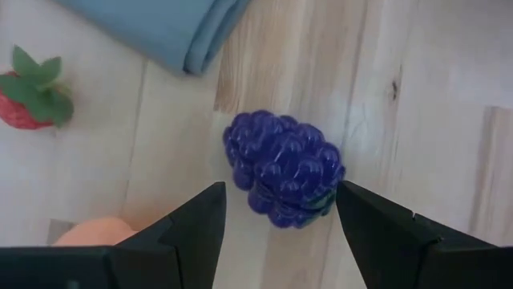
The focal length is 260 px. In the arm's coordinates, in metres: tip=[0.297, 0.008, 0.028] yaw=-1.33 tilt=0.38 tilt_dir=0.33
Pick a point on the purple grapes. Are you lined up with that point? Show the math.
Purple grapes: pixel (284, 169)
Going straight down, the gripper lands at: (282, 190)
Offset right in the picture ≈ 0.001 m
Offset up in the picture ≈ 0.009 m
Picture right, in the arm's axes = (cos(yaw), sin(yaw)) = (cos(-1.33), sin(-1.33)) = (0.238, -0.971)
Picture up, in the arm's axes = (-sin(yaw), cos(yaw)) = (0.971, 0.238)
Move = offset right * picture right + offset up * picture up = 0.001 * (0.238, -0.971) + 0.009 * (0.971, 0.238) = (0.009, 0.001) m
Target = tip + move = (0.297, 0.008) + (0.009, 0.001) = (0.306, 0.009) m
Length of the move = sqrt(0.009^2 + 0.001^2) = 0.009 m
Lined up (within 0.02 m)? 0.009 < 0.02, so yes
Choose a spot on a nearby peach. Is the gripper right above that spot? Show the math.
Nearby peach: pixel (96, 231)
Going straight down, the gripper lands at: (282, 190)
Offset right in the picture ≈ -0.094 m
Offset up in the picture ≈ -0.024 m
Picture right, in the arm's axes = (cos(yaw), sin(yaw)) = (cos(-1.33), sin(-1.33)) = (0.238, -0.971)
Picture up, in the arm's axes = (-sin(yaw), cos(yaw)) = (0.971, 0.238)
Move = offset right * picture right + offset up * picture up = -0.094 * (0.238, -0.971) + (-0.024) * (0.971, 0.238) = (-0.046, 0.086) m
Target = tip + move = (0.297, 0.008) + (-0.046, 0.086) = (0.251, 0.094) m
Length of the move = sqrt((-0.046)^2 + 0.086^2) = 0.098 m
Lined up (within 0.02 m)? 0.098 >= 0.02, so no
